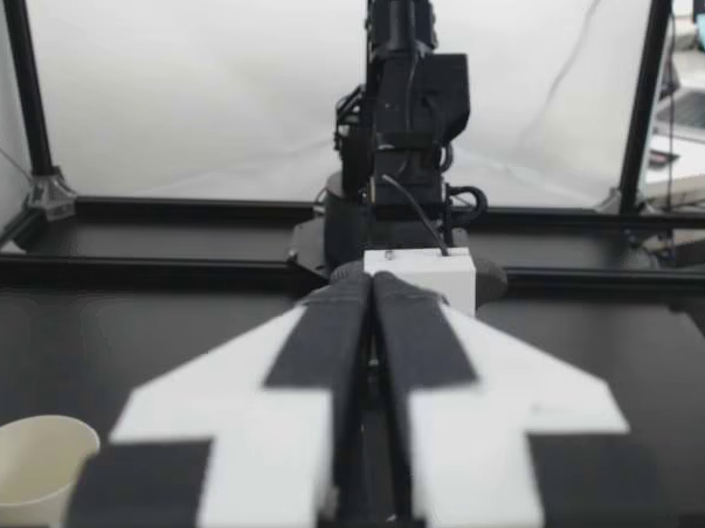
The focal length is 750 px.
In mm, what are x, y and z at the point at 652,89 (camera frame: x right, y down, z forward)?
(340, -198, 830)

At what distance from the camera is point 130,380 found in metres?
0.60

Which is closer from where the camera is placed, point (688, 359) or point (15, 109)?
point (688, 359)

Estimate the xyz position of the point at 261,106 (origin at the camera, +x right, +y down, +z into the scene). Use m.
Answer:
(-0.105, -0.182, 0.865)

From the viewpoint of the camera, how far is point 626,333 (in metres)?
0.66

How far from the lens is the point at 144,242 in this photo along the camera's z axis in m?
0.80

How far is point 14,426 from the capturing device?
42.9 centimetres

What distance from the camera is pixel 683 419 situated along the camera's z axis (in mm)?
547

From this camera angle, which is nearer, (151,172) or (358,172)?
(358,172)

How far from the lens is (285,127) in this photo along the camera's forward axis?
34.47 inches

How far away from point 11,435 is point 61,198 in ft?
1.58

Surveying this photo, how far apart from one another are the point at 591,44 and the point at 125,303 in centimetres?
57.0

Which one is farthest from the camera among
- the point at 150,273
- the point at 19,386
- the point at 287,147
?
the point at 287,147

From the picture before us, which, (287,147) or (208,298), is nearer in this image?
(208,298)

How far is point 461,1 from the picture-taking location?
31.80 inches

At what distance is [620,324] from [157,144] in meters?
0.55

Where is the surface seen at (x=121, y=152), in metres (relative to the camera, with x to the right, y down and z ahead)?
(-0.272, -0.132, 0.887)

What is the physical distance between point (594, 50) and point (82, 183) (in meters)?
0.62

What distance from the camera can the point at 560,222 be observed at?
2.829 feet

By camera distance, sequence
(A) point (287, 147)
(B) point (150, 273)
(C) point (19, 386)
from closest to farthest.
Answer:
1. (C) point (19, 386)
2. (B) point (150, 273)
3. (A) point (287, 147)

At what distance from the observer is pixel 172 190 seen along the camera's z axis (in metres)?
0.91

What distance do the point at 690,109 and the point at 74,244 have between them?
3.289ft

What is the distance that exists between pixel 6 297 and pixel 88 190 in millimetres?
232
